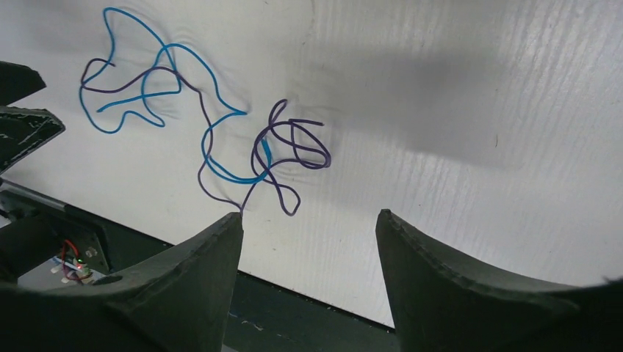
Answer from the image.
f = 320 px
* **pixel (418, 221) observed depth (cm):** 20.7
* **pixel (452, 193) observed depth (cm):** 18.9
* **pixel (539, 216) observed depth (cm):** 17.5
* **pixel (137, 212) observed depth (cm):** 33.1
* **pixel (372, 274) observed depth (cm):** 24.1
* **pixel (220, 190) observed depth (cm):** 26.7
